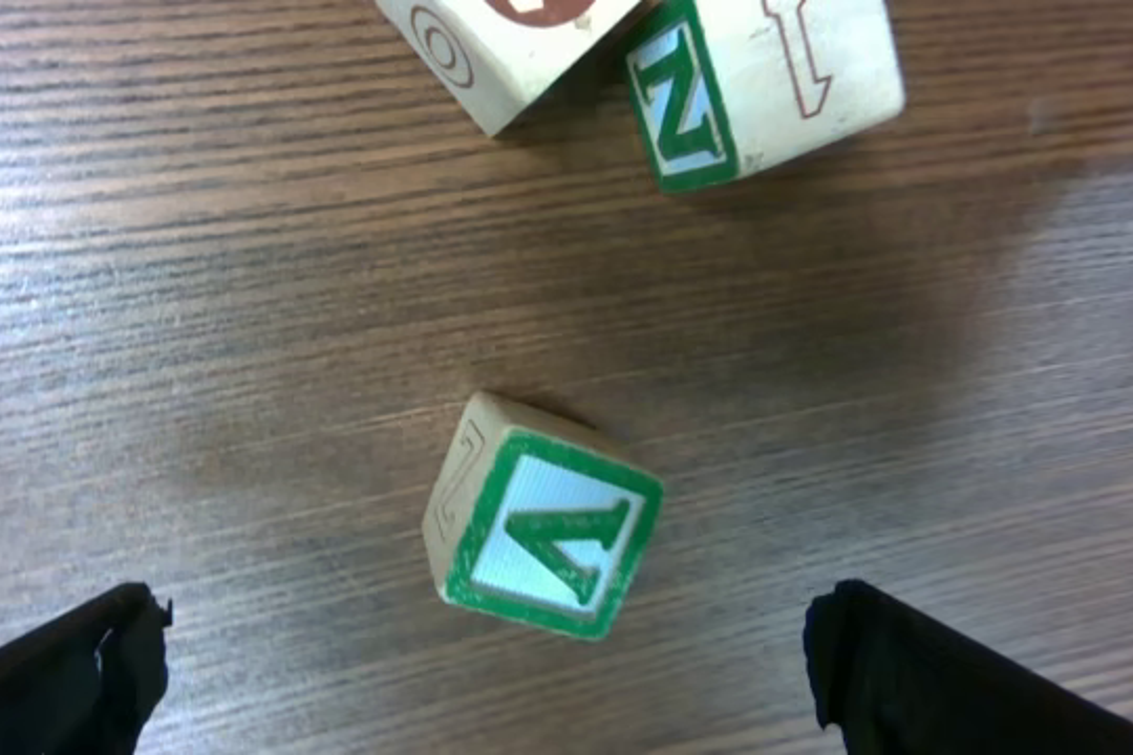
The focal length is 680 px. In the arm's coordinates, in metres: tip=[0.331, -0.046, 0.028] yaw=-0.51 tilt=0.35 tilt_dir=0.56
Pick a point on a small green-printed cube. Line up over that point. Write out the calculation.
Small green-printed cube: pixel (762, 76)
Going straight down, the gripper lands at: (476, 580)
Offset right in the picture ≈ 0.043 m
Offset up in the picture ≈ 0.078 m
Picture right, in the arm's axes = (cos(yaw), sin(yaw)) = (cos(-0.51), sin(-0.51)) = (0.873, -0.488)
Picture up, in the arm's axes = (-sin(yaw), cos(yaw)) = (0.488, 0.873)
Move = offset right * picture right + offset up * picture up = 0.043 * (0.873, -0.488) + 0.078 * (0.488, 0.873) = (0.076, 0.047) m
Goal = tip + move = (0.331, -0.046) + (0.076, 0.047) = (0.407, 0.001) m
Length of the move = sqrt(0.076^2 + 0.047^2) = 0.089 m
Already lined up (within 0.02 m)? 0.089 >= 0.02, so no
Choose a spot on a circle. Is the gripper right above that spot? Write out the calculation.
Circle: pixel (437, 40)
Going straight down, the gripper lands at: (476, 580)
Offset right in the picture ≈ -0.005 m
Offset up in the picture ≈ 0.084 m
Picture right, in the arm's axes = (cos(yaw), sin(yaw)) = (cos(-0.51), sin(-0.51)) = (0.873, -0.488)
Picture up, in the arm's axes = (-sin(yaw), cos(yaw)) = (0.488, 0.873)
Move = offset right * picture right + offset up * picture up = -0.005 * (0.873, -0.488) + 0.084 * (0.488, 0.873) = (0.037, 0.076) m
Goal = tip + move = (0.331, -0.046) + (0.037, 0.076) = (0.368, 0.030) m
Length of the move = sqrt(0.037^2 + 0.076^2) = 0.085 m
Lined up (within 0.02 m)? 0.085 >= 0.02, so no
